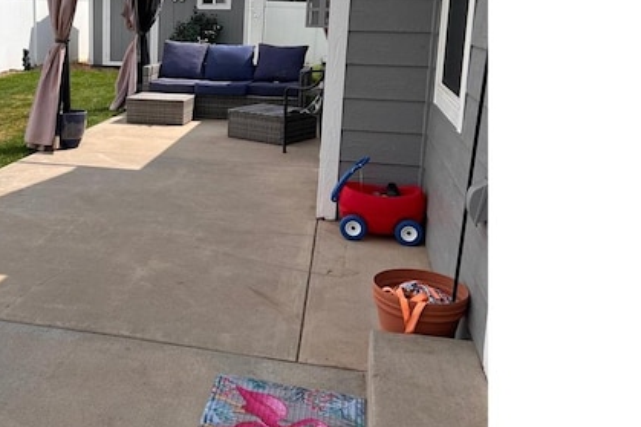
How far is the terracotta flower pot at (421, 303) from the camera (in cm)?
232.6
